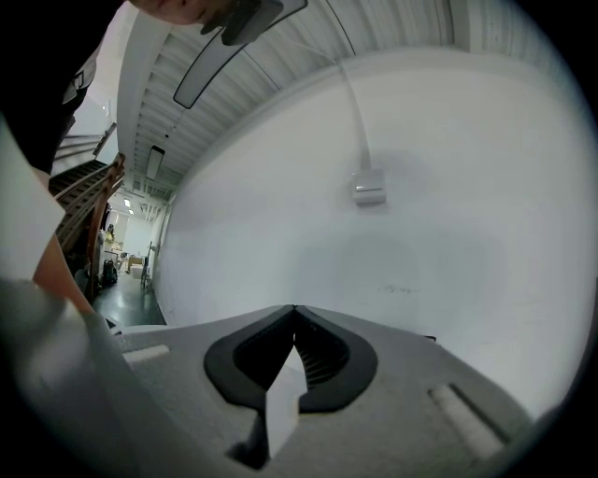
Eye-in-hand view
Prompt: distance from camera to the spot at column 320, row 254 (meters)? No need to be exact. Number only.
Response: 0.41

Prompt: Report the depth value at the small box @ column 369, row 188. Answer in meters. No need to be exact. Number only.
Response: 0.33

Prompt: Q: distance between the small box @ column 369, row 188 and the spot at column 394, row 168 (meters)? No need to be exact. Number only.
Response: 0.12

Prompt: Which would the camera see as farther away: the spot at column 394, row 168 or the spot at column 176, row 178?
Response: spot at column 176, row 178

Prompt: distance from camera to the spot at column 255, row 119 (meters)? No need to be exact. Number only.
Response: 0.95

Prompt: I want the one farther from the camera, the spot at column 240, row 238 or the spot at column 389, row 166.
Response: spot at column 240, row 238

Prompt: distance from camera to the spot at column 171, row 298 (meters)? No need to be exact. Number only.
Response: 1.23

